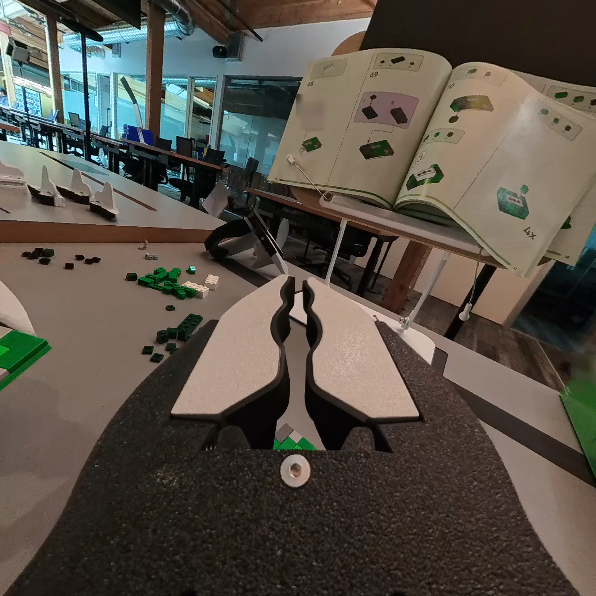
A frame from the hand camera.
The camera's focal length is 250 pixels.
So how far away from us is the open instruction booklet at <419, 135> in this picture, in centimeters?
29.7 centimeters.
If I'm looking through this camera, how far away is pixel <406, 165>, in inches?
11.9 inches.
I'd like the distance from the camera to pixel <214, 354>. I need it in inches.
3.2 inches.
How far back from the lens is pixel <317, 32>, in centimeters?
366.3 centimeters.
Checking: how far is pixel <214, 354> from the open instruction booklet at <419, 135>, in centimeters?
34.8 centimeters.
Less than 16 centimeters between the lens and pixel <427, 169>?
No.
